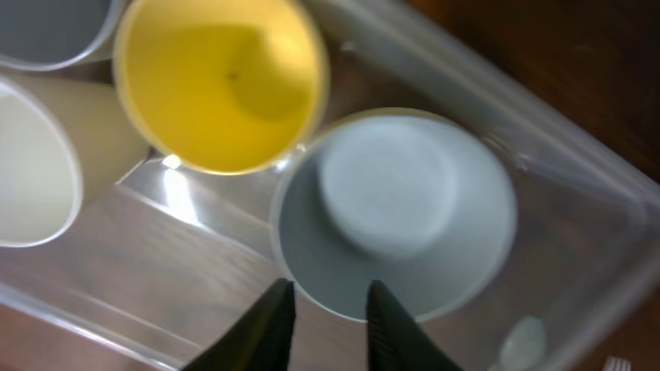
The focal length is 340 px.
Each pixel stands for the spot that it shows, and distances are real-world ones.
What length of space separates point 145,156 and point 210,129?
0.086m

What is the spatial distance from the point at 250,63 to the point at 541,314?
28.9 cm

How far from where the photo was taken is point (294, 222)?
0.622 ft

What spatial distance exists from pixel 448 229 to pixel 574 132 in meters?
0.107

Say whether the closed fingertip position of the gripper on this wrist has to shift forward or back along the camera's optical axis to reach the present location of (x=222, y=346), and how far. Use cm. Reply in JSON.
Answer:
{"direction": "back", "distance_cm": 3.2}

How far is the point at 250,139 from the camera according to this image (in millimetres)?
174

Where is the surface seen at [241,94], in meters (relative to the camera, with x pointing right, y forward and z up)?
(-0.052, 0.202, 0.054)

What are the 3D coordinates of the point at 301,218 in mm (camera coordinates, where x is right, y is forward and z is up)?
(-15, 197, -21)

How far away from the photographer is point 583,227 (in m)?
0.239

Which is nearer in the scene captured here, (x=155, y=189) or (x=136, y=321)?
(x=155, y=189)

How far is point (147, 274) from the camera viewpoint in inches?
10.25

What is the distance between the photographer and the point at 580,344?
276 mm

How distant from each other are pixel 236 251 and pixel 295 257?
8.4 centimetres

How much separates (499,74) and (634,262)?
0.598 ft

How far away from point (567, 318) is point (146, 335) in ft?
1.141

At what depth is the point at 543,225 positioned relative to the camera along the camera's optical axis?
9.43 inches

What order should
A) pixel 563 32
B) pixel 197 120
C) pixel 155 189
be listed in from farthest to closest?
1. pixel 155 189
2. pixel 563 32
3. pixel 197 120

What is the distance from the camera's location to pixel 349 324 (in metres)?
0.273

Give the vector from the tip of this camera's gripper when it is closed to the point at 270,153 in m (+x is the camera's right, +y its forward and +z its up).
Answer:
(-0.022, 0.037, 0.047)

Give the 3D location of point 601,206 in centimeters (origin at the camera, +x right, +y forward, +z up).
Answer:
(19.4, 23.4, -1.6)

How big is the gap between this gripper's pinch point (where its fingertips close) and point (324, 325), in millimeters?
197

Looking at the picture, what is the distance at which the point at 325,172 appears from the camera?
0.692ft

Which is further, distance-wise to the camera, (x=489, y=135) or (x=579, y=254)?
(x=579, y=254)

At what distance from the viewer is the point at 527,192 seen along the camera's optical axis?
0.758 ft

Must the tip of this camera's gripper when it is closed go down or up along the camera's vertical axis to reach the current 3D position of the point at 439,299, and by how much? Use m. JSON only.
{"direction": "down", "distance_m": 0.033}

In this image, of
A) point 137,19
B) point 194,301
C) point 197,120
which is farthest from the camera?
point 194,301
